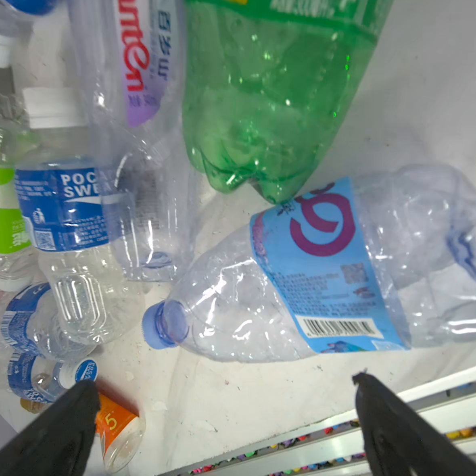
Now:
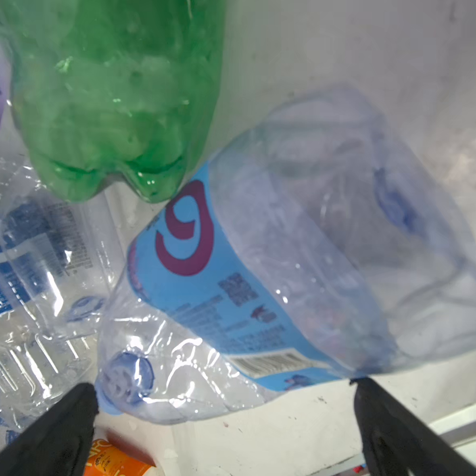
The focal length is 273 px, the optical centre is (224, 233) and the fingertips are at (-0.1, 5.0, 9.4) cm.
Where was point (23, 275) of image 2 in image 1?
[135, 220]
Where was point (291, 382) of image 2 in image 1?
[331, 346]
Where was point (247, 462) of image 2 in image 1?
[234, 418]
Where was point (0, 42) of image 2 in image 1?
[180, 45]
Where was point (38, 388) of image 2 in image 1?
[95, 318]
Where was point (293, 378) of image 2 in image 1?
[335, 344]
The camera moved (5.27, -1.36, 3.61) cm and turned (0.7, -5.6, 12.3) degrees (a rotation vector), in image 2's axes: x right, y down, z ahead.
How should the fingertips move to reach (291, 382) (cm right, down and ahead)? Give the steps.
Same point in image 1: (331, 346)
Lens distortion: small
Corrected for the turn = (331, 346) rotated by (-0.7, 5.6, -12.3) degrees = (387, 326)
Shift in x = 387 - 291 = 96 px
Pixels from centre = 387 - 224 = 163 px
Depth = (focal length · move right - pixels from centre · move ahead) / shift = (273 · 5.27 - 163 · 3.61) / 96 = (1438.71 - 588.43) / 96 = 850.28 / 96 = 8.9 cm
Right of the camera ≈ 2.2 cm
Down from the camera ≈ 4.6 cm
Offset = (right, down, depth) - fingertips = (2.2, 4.6, 8.9) - (-0.1, 5.0, 9.4) = (2.3, -0.4, -0.5) cm
Would closing now pinch that exact spot? maybe
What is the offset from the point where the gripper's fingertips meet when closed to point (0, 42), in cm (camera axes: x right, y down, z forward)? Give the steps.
Same point in image 1: (180, 45)
Lens distortion: small
Corrected for the turn = (180, 45) rotated by (-0.7, 5.6, -12.3) degrees = (170, 64)
Shift in x = 170 - 0 = 170 px
Pixels from centre = 170 - 224 = -54 px
Depth = (focal length · move right - pixels from centre · move ahead) / shift = (273 · 5.27 - (-54) · 3.61) / 170 = (1438.71 - (-194.94)) / 170 = 1633.65 / 170 = 9.6 cm
Right of the camera ≈ -8.0 cm
Down from the camera ≈ -6.4 cm
Offset = (right, down, depth) - fingertips = (-8.0, -6.4, 9.6) - (-0.1, 5.0, 9.4) = (-7.9, -11.4, 0.2) cm
Would closing now pinch that exact spot? no
